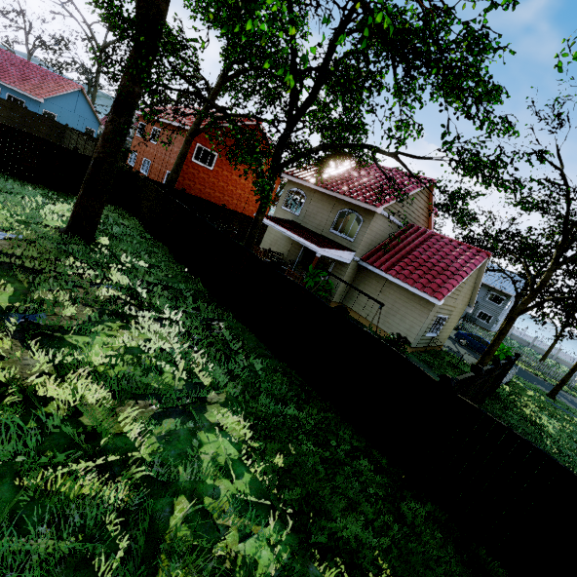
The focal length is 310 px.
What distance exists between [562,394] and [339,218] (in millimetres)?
24828

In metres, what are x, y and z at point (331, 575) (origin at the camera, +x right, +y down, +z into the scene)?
(0.60, 3.96, 4.23)

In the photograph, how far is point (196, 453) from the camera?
522cm

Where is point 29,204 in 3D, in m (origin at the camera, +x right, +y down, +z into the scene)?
(-10.51, -3.43, 13.00)

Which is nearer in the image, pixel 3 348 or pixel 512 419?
pixel 3 348

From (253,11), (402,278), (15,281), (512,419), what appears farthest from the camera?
(402,278)

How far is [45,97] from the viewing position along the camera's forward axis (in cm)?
3422

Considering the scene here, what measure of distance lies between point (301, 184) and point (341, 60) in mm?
12443

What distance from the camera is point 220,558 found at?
12.9 feet

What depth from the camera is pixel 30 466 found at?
13.1 feet

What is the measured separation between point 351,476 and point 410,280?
490 inches

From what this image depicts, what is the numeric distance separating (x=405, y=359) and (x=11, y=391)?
7225 millimetres

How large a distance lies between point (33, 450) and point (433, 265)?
17613 mm

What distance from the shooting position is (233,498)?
481 centimetres

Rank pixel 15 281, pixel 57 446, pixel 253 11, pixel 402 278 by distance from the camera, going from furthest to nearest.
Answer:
1. pixel 402 278
2. pixel 15 281
3. pixel 253 11
4. pixel 57 446

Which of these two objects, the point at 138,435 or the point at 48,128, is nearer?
the point at 138,435

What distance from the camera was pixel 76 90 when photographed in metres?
37.6

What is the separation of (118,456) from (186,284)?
8.50m

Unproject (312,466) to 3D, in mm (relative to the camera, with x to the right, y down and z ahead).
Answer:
(482, 3529, 6123)

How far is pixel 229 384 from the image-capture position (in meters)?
7.46

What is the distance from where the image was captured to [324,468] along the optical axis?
20.3ft

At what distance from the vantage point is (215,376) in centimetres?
739

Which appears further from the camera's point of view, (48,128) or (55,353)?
(48,128)
